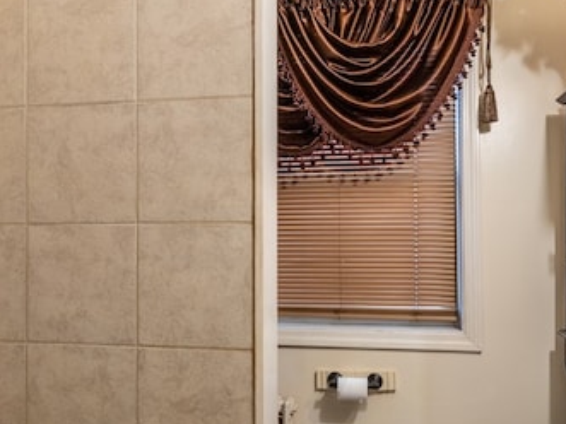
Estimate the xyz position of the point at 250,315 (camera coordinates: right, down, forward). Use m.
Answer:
(-0.06, 0.20, 1.18)

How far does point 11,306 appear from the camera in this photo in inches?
47.5

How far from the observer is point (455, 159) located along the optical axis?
97.9 inches

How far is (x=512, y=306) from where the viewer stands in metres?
2.38

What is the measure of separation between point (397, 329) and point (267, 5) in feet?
5.09

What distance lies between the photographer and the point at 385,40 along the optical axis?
235 centimetres

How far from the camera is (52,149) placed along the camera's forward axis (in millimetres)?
1221

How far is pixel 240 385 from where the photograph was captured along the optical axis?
3.83 feet

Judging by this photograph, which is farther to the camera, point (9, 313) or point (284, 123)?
point (284, 123)

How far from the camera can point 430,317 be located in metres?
2.49

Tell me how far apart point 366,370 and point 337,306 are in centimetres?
27

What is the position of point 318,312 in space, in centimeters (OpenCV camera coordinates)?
(14, 40, 253)

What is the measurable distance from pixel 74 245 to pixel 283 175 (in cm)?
142

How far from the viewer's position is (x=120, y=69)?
4.01 ft

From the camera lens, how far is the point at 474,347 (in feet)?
7.82

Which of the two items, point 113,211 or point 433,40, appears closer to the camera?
point 113,211

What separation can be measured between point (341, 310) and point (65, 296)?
58.8 inches

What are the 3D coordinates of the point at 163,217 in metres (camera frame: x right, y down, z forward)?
(-0.23, 0.01, 1.19)

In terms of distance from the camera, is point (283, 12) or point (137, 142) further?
point (283, 12)

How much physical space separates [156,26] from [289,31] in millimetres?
1235

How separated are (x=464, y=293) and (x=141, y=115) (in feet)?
5.26
